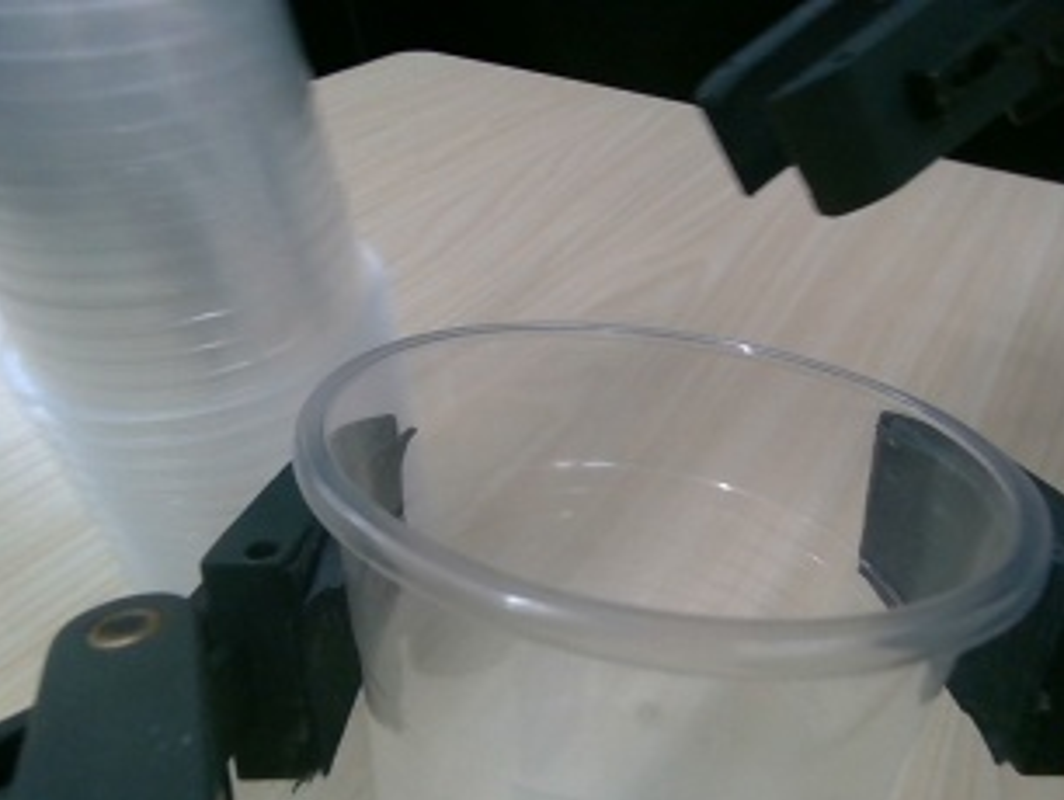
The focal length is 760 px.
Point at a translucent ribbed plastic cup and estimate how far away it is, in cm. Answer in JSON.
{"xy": [648, 669], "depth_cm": 5.7}
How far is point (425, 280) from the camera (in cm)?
33.5
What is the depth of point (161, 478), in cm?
13.6
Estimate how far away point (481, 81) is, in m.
0.547
